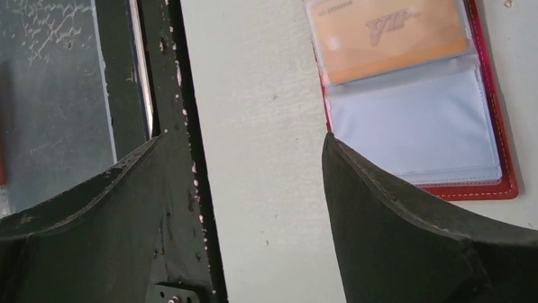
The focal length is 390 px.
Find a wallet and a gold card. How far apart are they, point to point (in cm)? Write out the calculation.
Wallet: at (413, 113), depth ≈ 23.5 cm
Gold card: at (389, 25), depth ≈ 23.6 cm
Offset in the image plane ≈ 5.5 cm
Depth offset = 23.6 − 23.5 = 0.1 cm
Total distance = √(offset in the image plane² + depth offset²) = √(5.5² + 0.1²) = 5.5 cm
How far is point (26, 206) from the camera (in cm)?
59.7
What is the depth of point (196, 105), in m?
0.359
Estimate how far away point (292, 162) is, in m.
0.299
